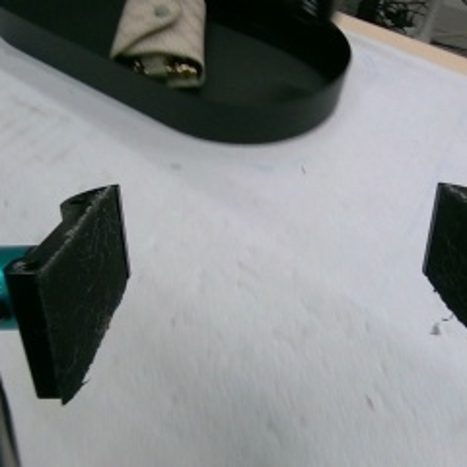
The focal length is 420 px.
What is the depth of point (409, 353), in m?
0.183
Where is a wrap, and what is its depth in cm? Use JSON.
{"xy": [162, 37], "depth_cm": 28.4}
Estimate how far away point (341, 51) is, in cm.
29.8
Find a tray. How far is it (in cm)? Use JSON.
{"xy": [259, 117], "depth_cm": 24.7}
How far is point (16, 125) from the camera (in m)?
0.257
